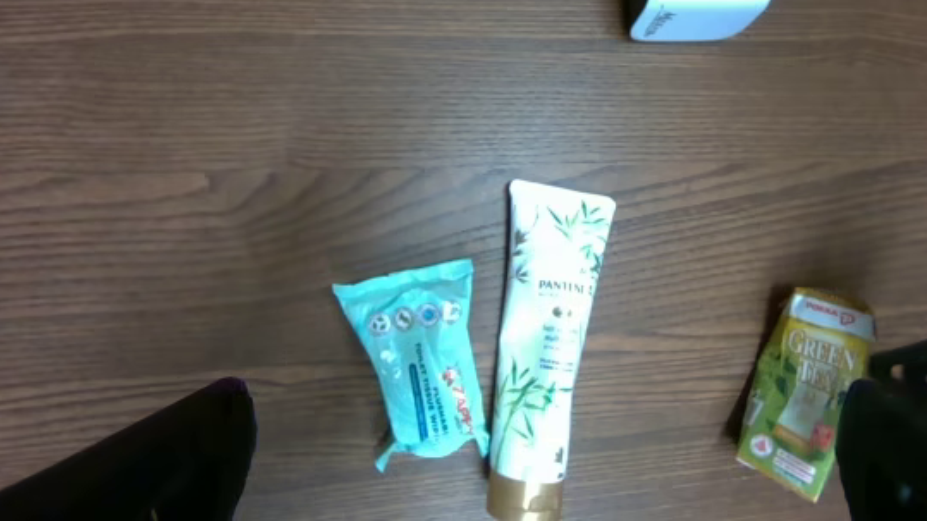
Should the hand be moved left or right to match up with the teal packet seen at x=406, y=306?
Left
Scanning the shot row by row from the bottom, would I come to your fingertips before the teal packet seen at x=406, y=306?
Yep
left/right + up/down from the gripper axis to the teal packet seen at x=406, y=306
Left by 80 mm and down by 131 mm
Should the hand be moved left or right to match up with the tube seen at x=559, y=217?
Right
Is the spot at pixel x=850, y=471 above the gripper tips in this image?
Nope
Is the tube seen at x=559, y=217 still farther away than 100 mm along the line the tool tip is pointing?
Yep
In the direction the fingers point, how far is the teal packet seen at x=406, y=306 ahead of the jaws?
213 mm
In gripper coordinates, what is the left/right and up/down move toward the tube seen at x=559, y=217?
Right by 15 mm and down by 95 mm
